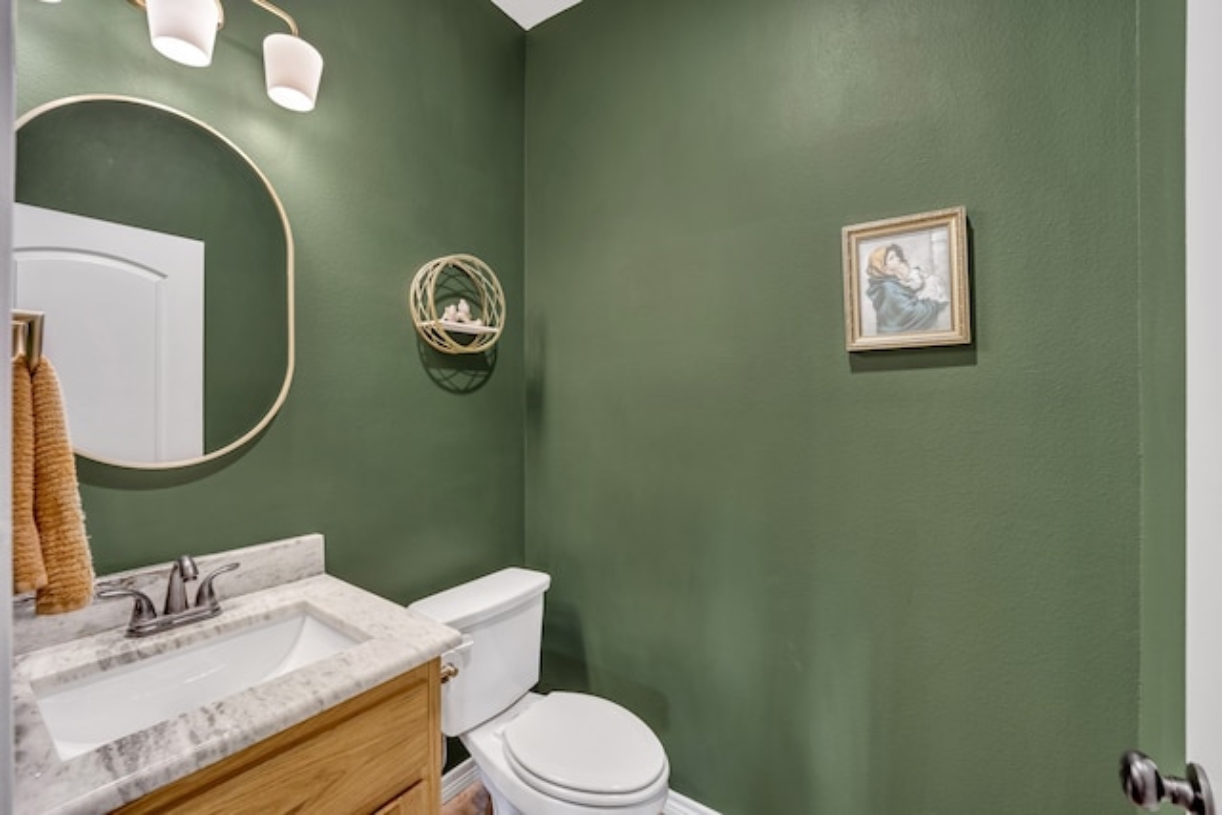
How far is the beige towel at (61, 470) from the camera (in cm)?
57.4
